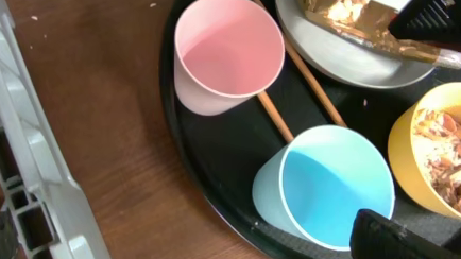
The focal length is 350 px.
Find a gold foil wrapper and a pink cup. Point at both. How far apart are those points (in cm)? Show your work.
Gold foil wrapper: at (342, 12), depth ≈ 32.6 cm
Pink cup: at (229, 49), depth ≈ 28.1 cm
Difference in the image plane ≈ 12.1 cm
Depth difference = 32.6 − 28.1 = 4.5 cm
Total distance = √(difference in the image plane² + depth difference²) = √(12.1² + 4.5²) = 12.9 cm
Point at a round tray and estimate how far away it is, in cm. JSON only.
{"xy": [226, 142], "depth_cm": 30.1}
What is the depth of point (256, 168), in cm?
29.8
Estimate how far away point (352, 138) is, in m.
0.229
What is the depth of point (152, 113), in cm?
30.3
